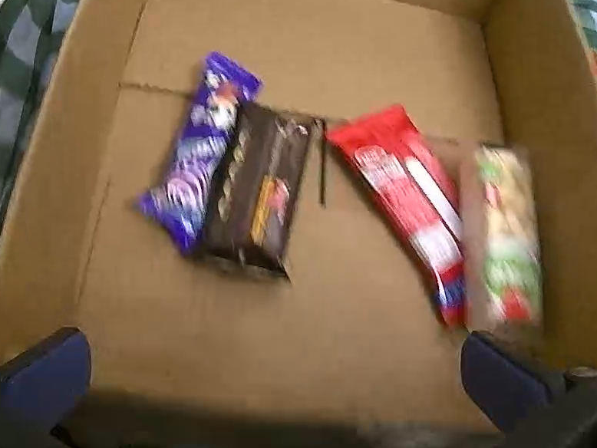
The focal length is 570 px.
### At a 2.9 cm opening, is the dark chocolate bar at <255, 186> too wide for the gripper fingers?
yep

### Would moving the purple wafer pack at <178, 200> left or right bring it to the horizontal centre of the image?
right

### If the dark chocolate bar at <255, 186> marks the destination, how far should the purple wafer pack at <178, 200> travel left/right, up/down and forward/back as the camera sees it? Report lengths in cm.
right by 3.9 cm / up by 0.7 cm / forward by 1.5 cm

